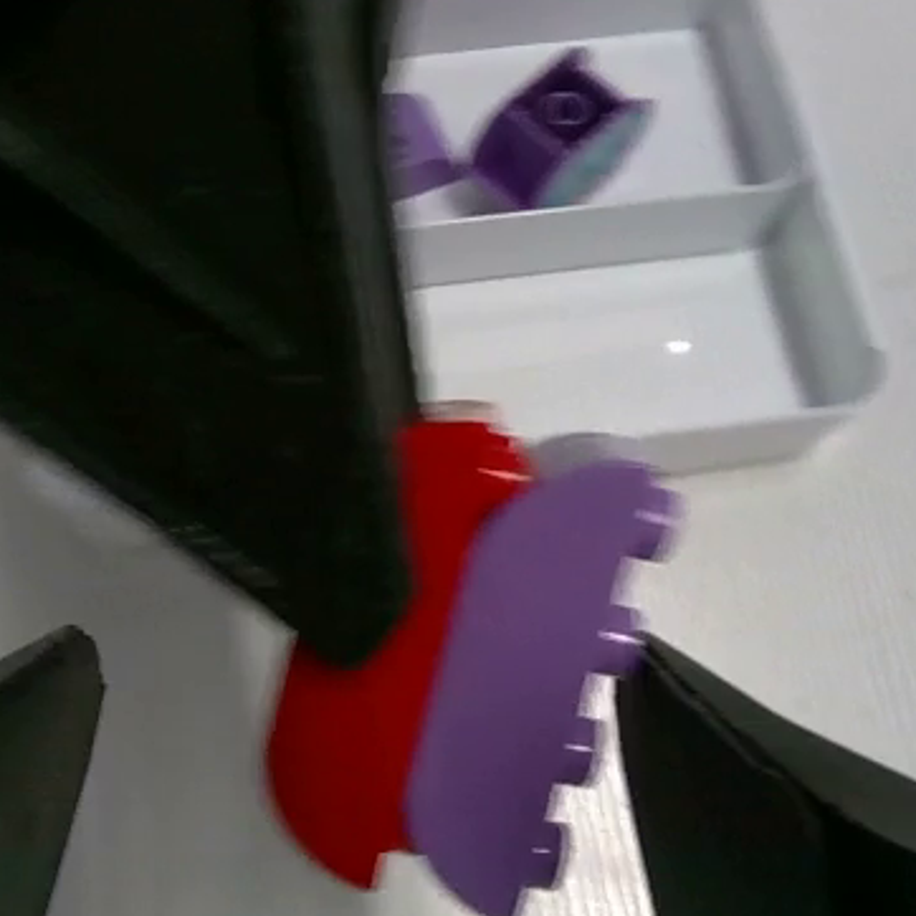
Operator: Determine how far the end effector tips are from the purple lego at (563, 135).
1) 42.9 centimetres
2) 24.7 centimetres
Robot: 2) 24.7 centimetres
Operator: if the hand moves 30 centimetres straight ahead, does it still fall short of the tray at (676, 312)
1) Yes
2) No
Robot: 2) No
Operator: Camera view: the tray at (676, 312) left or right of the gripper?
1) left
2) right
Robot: 2) right
